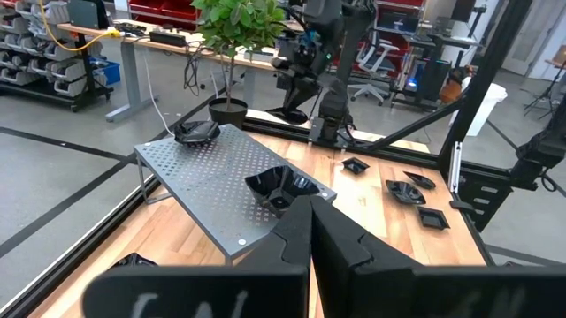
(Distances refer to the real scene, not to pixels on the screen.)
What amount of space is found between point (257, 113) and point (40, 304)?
2.595ft

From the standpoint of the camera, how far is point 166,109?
3093 millimetres

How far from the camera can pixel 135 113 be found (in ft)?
9.697

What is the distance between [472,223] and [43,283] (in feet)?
2.810

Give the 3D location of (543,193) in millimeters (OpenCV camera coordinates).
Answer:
(2415, 293, 2652)

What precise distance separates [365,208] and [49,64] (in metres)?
3.133

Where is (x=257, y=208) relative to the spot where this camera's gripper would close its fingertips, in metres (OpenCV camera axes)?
(-0.053, 0.052, 0.332)

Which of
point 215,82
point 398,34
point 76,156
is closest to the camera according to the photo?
point 76,156

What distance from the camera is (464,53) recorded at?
11.833 ft

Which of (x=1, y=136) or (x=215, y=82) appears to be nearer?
(x=1, y=136)

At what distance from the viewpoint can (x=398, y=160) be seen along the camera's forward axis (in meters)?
0.907

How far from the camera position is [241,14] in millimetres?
653

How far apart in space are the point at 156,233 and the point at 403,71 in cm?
406.9

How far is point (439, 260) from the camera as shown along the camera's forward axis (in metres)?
0.580

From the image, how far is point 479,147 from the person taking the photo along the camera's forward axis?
3.164 metres

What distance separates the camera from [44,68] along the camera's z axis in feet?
8.471

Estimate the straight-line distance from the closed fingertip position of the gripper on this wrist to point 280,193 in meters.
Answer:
0.357

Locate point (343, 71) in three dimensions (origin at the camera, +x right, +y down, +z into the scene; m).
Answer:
(0.168, -0.263, 0.827)

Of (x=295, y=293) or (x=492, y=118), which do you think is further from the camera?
(x=492, y=118)

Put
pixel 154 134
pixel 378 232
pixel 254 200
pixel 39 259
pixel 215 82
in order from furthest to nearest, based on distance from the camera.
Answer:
pixel 215 82
pixel 154 134
pixel 39 259
pixel 378 232
pixel 254 200

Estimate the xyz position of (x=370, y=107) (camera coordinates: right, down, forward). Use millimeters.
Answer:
(1128, -728, 3816)

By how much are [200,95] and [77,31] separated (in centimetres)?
142.6

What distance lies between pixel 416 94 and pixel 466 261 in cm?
381.2

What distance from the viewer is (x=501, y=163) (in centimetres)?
286.9

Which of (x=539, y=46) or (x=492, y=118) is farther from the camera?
(x=539, y=46)

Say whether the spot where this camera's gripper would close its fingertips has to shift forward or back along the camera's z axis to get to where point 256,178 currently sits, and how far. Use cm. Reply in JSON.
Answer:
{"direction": "forward", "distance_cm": 34.6}

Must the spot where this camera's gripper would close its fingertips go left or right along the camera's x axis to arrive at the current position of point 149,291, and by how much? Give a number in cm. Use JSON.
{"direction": "left", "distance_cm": 2.7}
